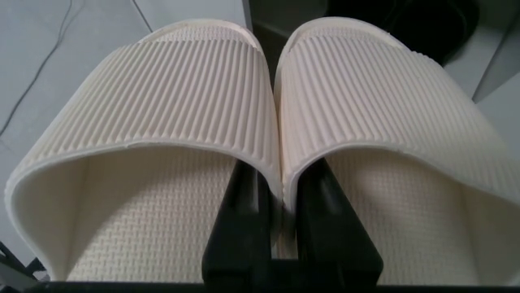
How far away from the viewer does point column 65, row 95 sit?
33.3 inches
